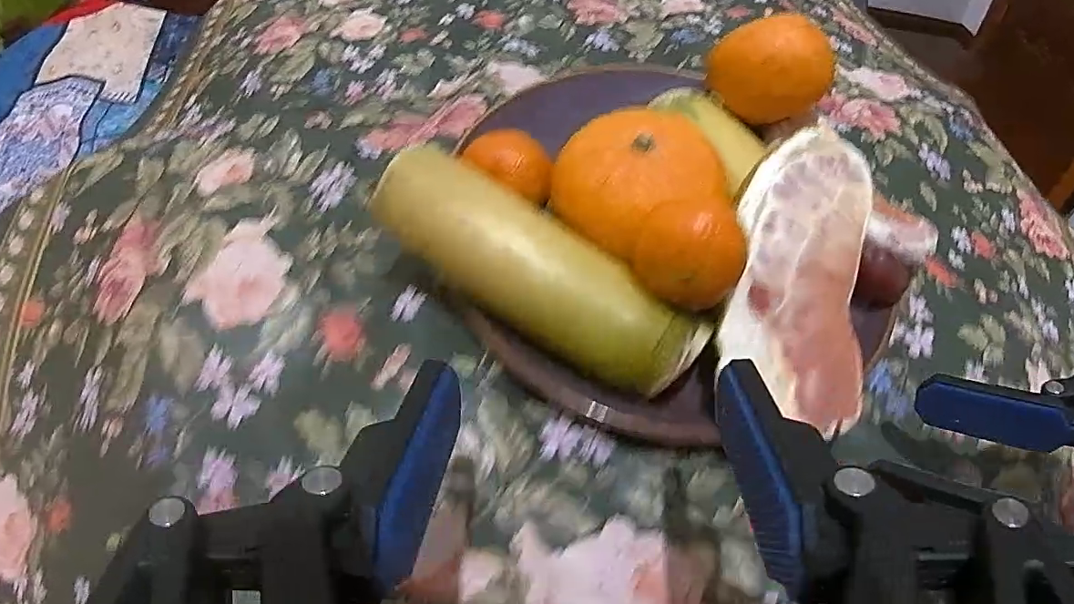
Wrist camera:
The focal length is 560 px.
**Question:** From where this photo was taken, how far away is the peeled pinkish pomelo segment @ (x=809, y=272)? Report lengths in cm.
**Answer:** 17.3cm

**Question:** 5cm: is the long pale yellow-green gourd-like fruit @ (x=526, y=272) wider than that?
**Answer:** No

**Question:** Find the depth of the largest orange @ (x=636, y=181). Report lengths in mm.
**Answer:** 181mm

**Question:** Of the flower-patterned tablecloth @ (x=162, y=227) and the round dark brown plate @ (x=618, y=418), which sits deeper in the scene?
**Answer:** The flower-patterned tablecloth

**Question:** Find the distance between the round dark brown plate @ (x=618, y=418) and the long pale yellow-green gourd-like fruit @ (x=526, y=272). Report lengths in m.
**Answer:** 0.052m

